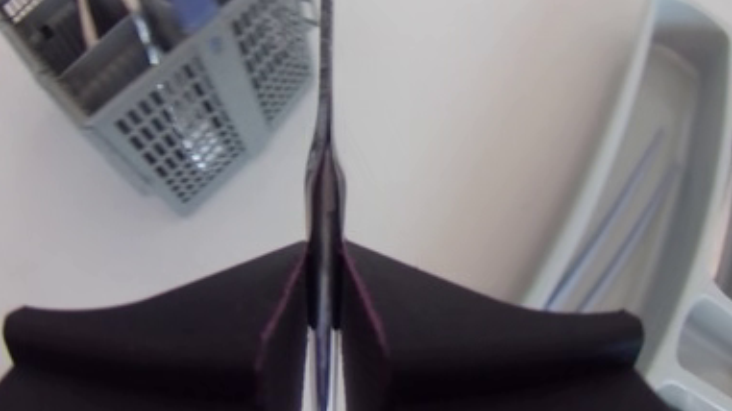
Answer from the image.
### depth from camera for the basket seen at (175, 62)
The basket seen at (175, 62) sits 18.0 centimetres from the camera.

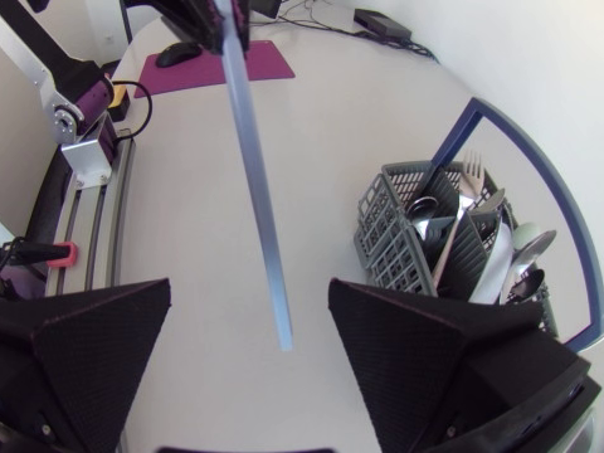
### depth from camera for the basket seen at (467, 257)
The basket seen at (467, 257) sits 23.8 centimetres from the camera.

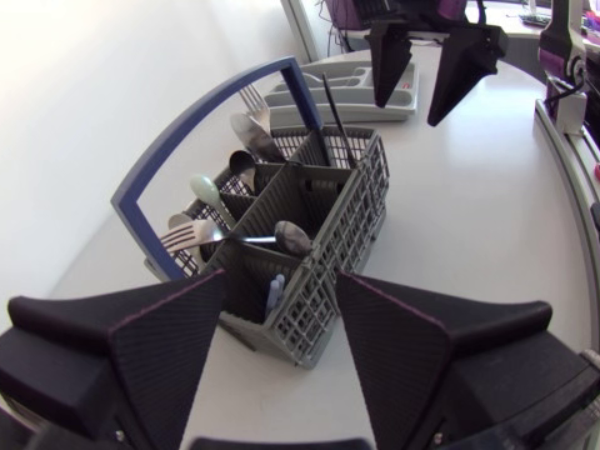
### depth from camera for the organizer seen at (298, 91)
The organizer seen at (298, 91) sits 26.3 centimetres from the camera.

